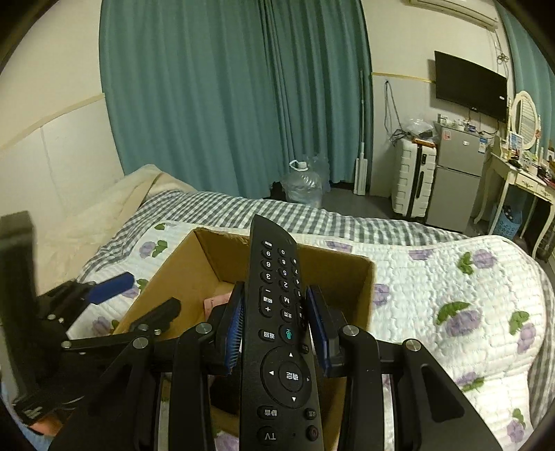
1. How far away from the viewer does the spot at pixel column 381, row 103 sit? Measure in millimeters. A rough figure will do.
1396 mm.
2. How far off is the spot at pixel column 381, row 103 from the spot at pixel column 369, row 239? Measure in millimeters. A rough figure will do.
1683 mm.
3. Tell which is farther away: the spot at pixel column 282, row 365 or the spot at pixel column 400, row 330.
The spot at pixel column 400, row 330.
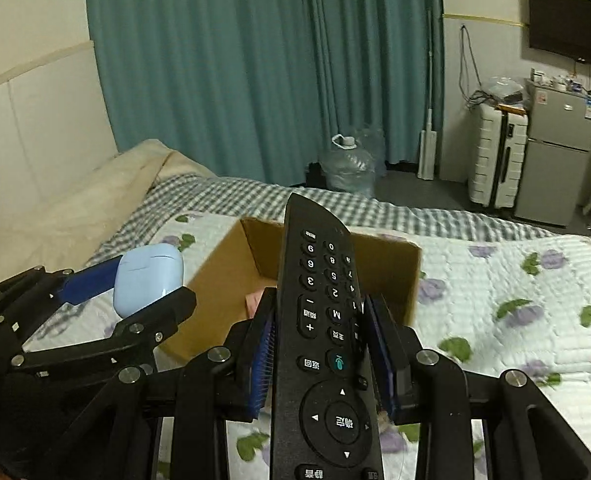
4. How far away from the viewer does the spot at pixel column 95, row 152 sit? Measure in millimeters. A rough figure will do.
809 mm.
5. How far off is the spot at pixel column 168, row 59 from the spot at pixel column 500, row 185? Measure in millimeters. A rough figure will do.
1753 mm.
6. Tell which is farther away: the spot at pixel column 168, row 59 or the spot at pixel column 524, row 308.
The spot at pixel column 168, row 59.
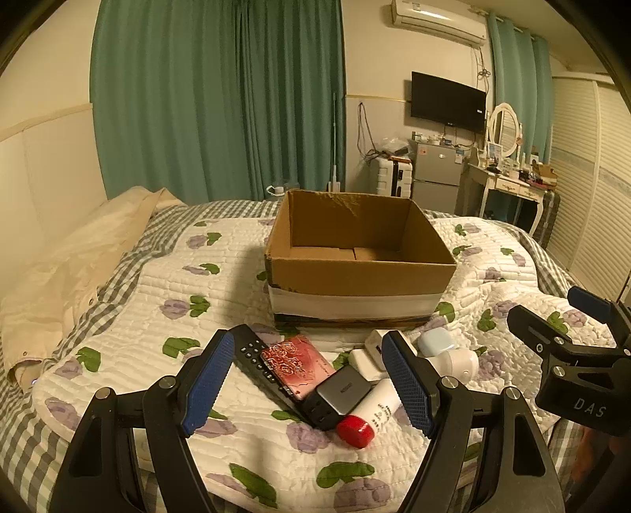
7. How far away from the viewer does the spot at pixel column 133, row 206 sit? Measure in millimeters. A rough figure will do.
542 mm.
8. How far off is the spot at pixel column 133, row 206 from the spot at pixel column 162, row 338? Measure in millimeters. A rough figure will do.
509 mm.
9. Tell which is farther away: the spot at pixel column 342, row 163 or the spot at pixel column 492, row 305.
The spot at pixel column 342, row 163.
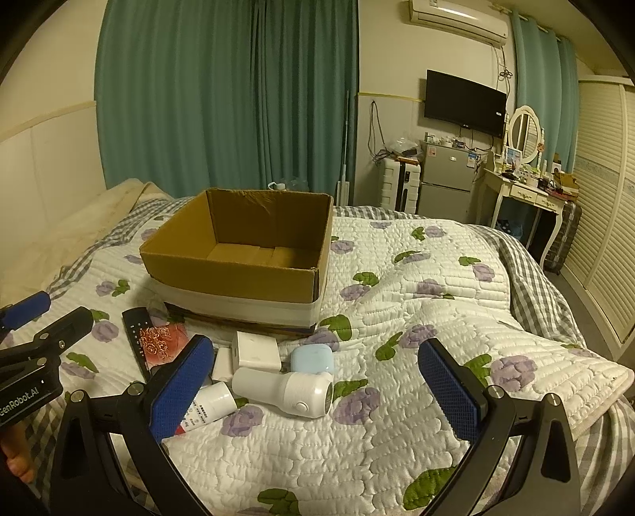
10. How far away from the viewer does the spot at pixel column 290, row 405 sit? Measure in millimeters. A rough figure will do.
189 mm.
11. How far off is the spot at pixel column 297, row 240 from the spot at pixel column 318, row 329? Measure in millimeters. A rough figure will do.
172 mm.
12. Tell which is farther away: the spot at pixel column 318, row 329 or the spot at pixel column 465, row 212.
The spot at pixel column 465, row 212.
